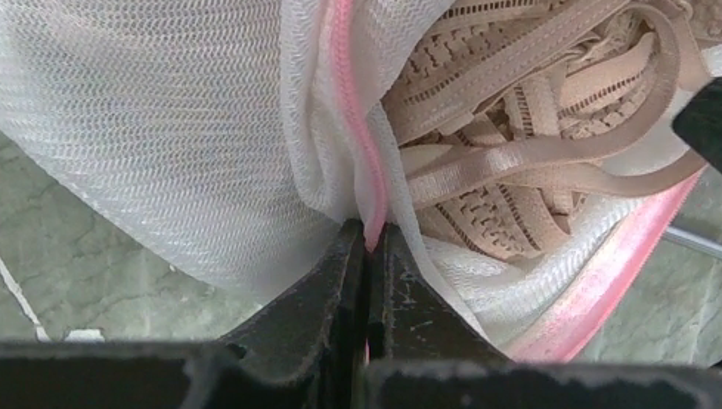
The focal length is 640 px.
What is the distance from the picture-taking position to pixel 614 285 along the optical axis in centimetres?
18.7

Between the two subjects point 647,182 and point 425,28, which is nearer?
point 425,28

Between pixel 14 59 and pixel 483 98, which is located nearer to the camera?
pixel 14 59

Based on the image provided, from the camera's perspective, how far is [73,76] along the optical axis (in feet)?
0.327

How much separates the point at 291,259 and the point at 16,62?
0.061 metres

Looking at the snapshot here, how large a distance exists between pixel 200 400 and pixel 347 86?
0.077m

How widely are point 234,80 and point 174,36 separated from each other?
1.2 centimetres

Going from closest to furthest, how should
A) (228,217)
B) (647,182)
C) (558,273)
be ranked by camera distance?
(228,217)
(647,182)
(558,273)

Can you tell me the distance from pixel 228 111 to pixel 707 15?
0.112m

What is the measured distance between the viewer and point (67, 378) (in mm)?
35

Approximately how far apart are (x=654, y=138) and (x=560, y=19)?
43 mm

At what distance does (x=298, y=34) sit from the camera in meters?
0.099

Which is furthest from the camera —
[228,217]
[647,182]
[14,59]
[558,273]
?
[558,273]

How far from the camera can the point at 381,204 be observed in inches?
4.93

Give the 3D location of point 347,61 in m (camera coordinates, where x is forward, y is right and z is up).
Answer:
(0.103, -0.002, 0.023)

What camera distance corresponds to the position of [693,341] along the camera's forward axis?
9.98 inches

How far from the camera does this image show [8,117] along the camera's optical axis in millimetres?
102

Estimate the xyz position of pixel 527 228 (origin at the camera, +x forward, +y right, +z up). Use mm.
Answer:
(156, 42, -6)

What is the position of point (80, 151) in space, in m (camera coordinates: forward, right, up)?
(0.106, -0.045, 0.009)

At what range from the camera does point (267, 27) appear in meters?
0.103

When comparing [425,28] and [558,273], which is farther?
[558,273]

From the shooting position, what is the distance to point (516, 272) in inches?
6.51

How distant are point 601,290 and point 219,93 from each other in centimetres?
13.1
